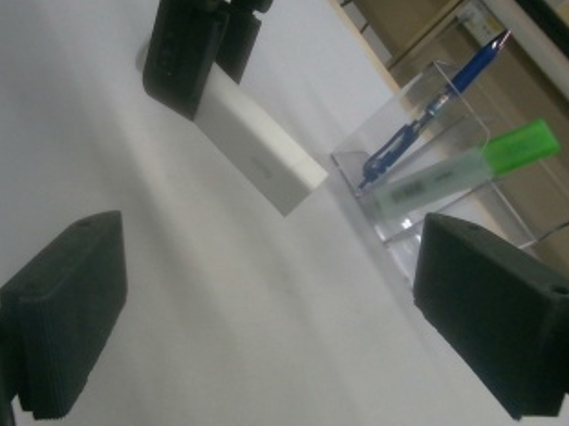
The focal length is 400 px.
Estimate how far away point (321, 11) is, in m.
0.493
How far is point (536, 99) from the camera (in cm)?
139.6
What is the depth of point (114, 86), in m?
0.235
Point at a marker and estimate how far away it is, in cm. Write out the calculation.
Position in the image: (434, 181)
Edges: (457, 155), (470, 187)
Size in the image = sqrt((470 - 457)^2 + (187 - 155)^2) = 35 px
Actual size ≈ 2.2 cm
Distance = focal length * actual size / size in the image = 400 * 2.2 / 35 = 25.1 cm
